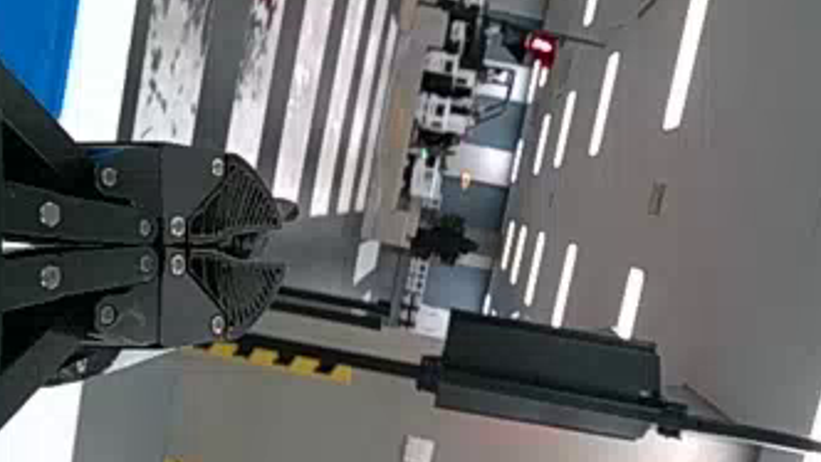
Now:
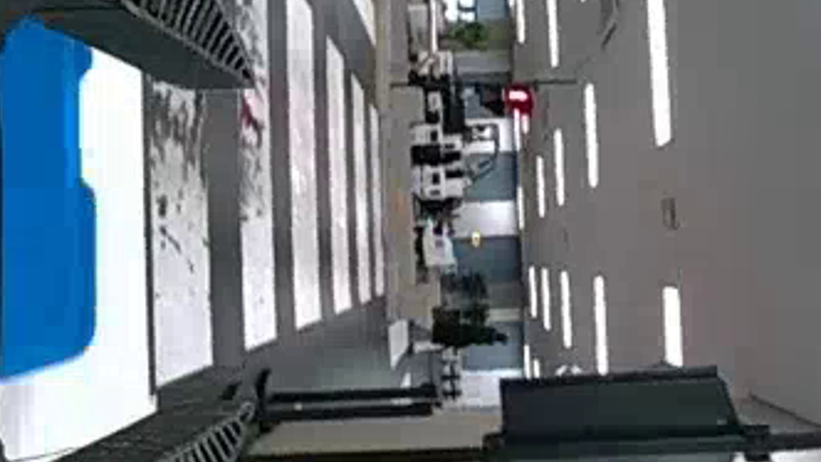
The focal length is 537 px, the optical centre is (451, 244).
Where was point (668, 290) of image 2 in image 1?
[635, 271]
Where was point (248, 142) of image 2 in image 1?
[258, 19]
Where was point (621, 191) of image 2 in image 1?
[617, 167]
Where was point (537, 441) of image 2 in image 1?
[472, 371]
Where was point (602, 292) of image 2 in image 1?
[572, 261]
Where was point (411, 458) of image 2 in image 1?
[351, 360]
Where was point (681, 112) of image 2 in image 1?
[696, 101]
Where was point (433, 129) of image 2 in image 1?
[450, 59]
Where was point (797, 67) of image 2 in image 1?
[819, 82]
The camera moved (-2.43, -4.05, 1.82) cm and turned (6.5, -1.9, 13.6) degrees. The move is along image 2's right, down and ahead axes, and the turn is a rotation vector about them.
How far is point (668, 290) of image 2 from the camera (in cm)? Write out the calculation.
In image 1: (635, 271)
Lens distortion: small
Without the rotation = (635, 271) rotated by (-6.5, 1.9, -13.6) degrees = (665, 285)
Parallax in y = 285 − 290 = -5 px, too small to triangulate
Depth by eye ≈ 422.4 cm
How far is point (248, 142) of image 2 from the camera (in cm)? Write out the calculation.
In image 1: (258, 19)
Lens distortion: small
Without the rotation = (258, 19) rotated by (-6.5, 1.9, -13.6) degrees = (246, 136)
Parallax in y = 136 − 142 = -6 px, too small to triangulate
Depth by eye ≈ 259.2 cm
